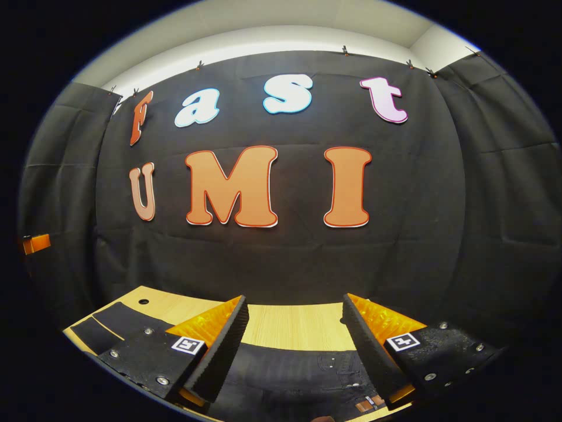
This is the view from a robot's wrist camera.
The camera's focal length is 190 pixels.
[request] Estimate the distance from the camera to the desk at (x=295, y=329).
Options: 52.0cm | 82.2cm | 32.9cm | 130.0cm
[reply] 52.0cm
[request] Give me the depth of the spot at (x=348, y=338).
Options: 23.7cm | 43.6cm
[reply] 43.6cm
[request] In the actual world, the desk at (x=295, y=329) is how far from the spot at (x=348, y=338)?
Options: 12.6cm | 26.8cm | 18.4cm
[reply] 18.4cm
